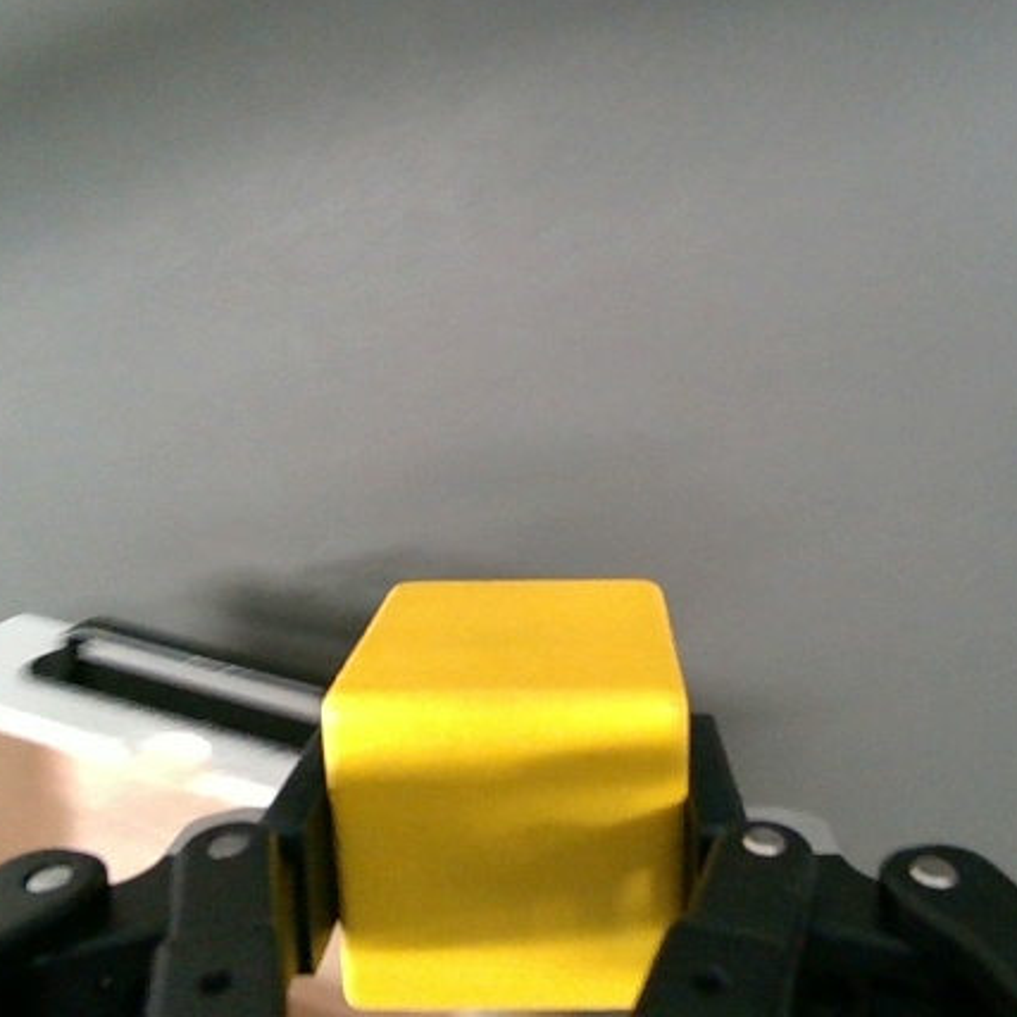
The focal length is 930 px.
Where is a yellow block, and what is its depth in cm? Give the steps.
Location: (503, 718)
Edge pixels: (329, 795), (684, 795)
Apparent span = 684 - 329 = 355 px
Actual span ≈ 4.9 cm
Distance from the camera = focal length * actual span / apparent span = 930 * 4.9 / 355 = 12.8 cm
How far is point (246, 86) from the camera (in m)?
0.50
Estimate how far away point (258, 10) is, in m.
0.49
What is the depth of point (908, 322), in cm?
44.5
